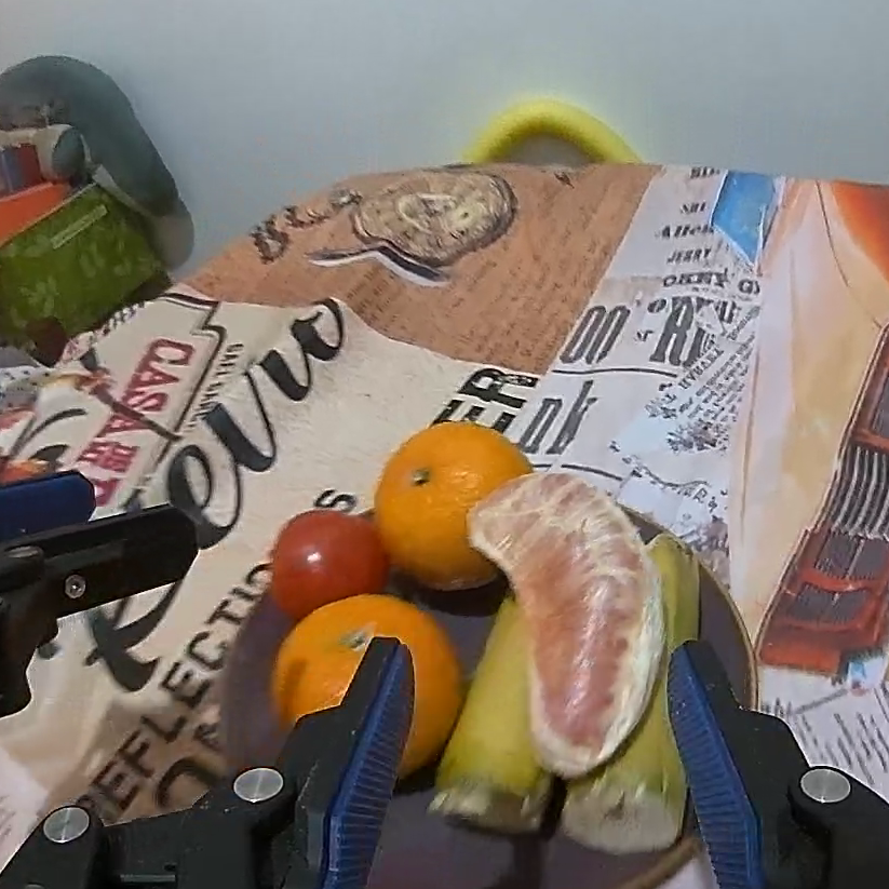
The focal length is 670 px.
The pomelo segment sits, compared with the red tomato at <329, 557>, to the right in the photo.
Horizontal move in the image needed to bring the pomelo segment to the dark brown plate at <438, 875>: left.
Vertical direction of the dark brown plate at <438, 875> from the pomelo segment in the frame: down
Vertical direction in the photo, the dark brown plate at <438, 875> to the red tomato at <329, 557>: up.
